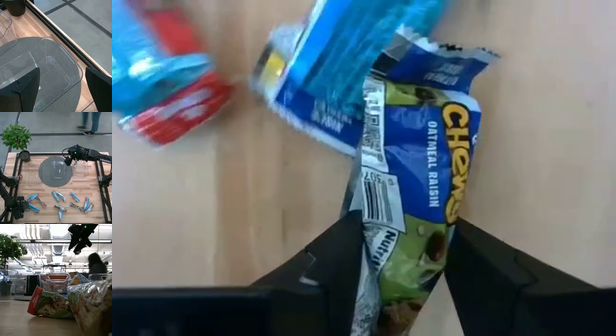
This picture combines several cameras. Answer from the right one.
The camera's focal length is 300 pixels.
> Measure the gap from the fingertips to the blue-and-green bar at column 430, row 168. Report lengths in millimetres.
Around 40 mm, I'd say.
